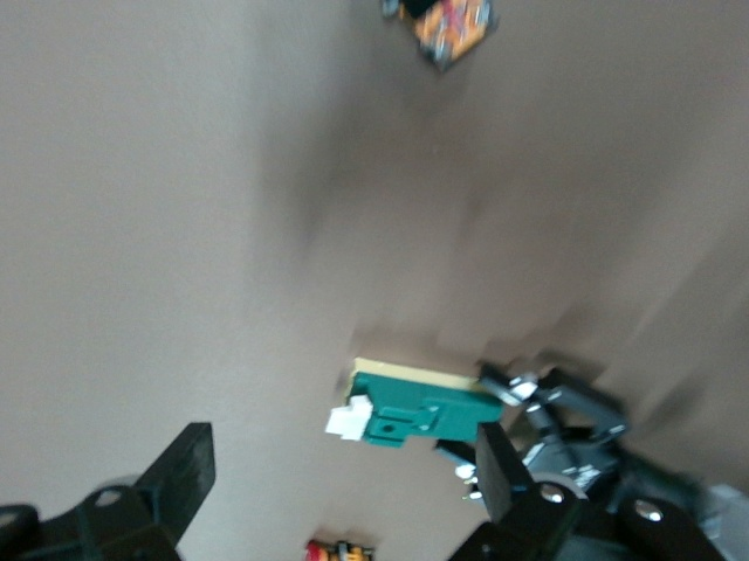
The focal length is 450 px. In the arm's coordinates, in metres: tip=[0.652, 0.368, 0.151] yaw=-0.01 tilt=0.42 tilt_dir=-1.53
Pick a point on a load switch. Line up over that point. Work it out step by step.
Load switch: at (421, 409)
Going straight down, the gripper lands at: (352, 253)
Offset right in the picture: about 0.047 m
Offset up in the picture: about -0.118 m
Picture right, in the arm's axes = (cos(yaw), sin(yaw)) = (cos(-0.01), sin(-0.01)) = (1.000, -0.010)
Picture up, in the arm's axes = (-sin(yaw), cos(yaw)) = (0.010, 1.000)
Move = offset right * picture right + offset up * picture up = 0.047 * (1.000, -0.010) + (-0.118) * (0.010, 1.000) = (0.046, -0.118) m
Goal = tip + move = (0.652, 0.368) + (0.046, -0.118) = (0.698, 0.250) m
Length of the move = sqrt(0.046^2 + (-0.118)^2) = 0.127 m
Lined up to begin with (within 0.02 m)? 0.127 >= 0.02, so no
